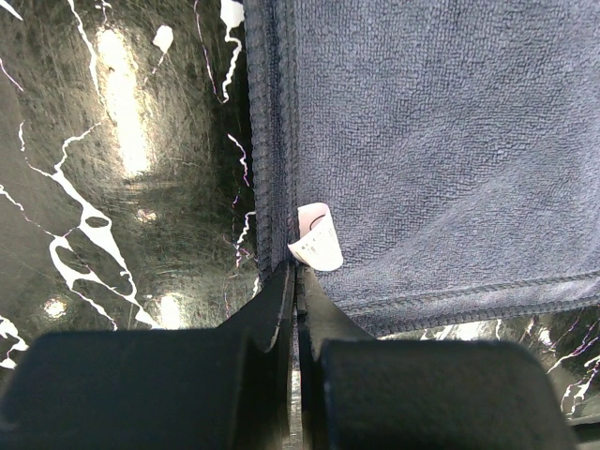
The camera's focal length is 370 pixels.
The z-distance from the camera to the point at 572,211 is 0.161 m.
The distance between the lens and the point at 392,298 is 0.172 m.
The distance from the camera to the point at 578,127 comes out to 0.141 m.
Looking through the camera, the point at 585,145 is about 0.145 m away.
